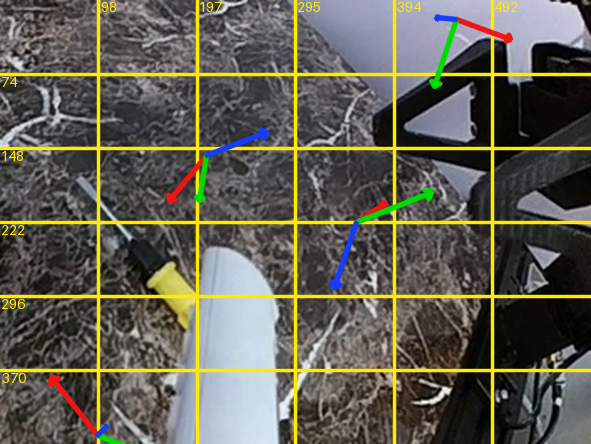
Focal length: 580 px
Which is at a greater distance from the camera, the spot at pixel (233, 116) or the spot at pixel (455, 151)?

The spot at pixel (233, 116).

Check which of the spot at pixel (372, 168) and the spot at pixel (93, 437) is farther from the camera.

The spot at pixel (372, 168).

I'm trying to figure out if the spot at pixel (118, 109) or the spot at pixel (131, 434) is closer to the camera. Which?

The spot at pixel (131, 434).

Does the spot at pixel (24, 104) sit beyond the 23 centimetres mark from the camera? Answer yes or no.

Yes.

